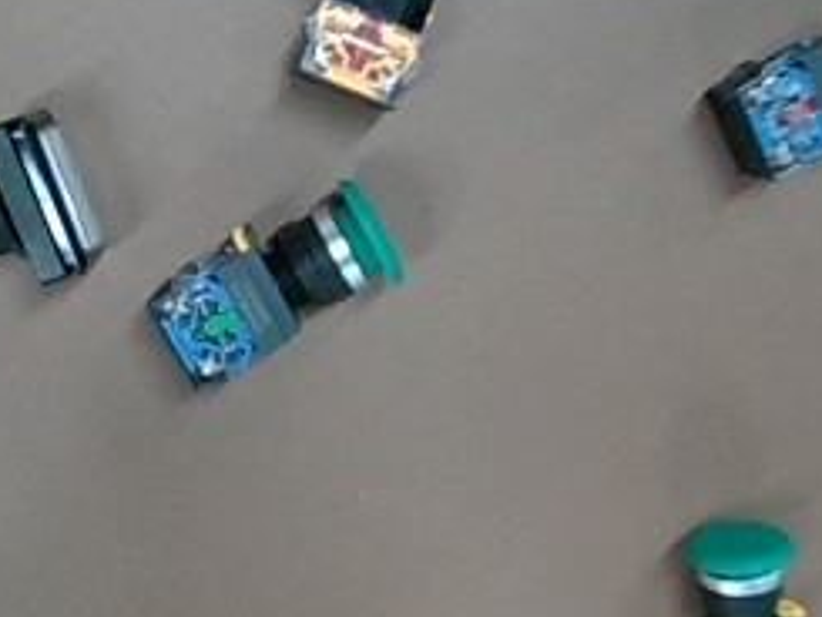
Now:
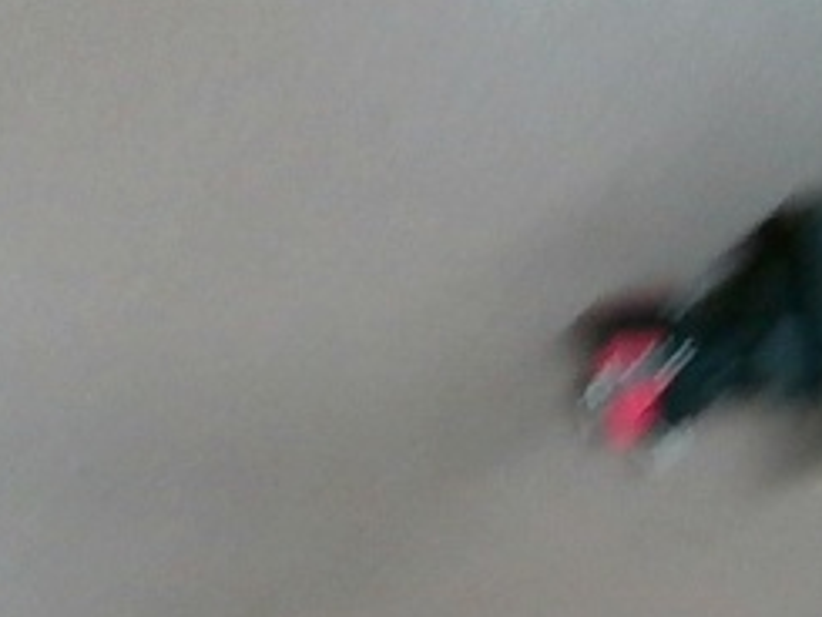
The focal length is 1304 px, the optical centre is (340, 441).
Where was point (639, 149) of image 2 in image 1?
out of view
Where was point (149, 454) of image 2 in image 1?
out of view
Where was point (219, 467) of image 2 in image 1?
out of view
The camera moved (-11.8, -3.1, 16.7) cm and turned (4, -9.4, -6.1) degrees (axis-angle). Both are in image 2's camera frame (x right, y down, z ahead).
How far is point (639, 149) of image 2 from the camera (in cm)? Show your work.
Same point in image 1: out of view, so can't triangulate
Depth by eye: about 26.6 cm
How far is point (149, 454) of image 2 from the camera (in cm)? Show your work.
Same point in image 1: out of view, so can't triangulate
Depth by eye: about 28.5 cm
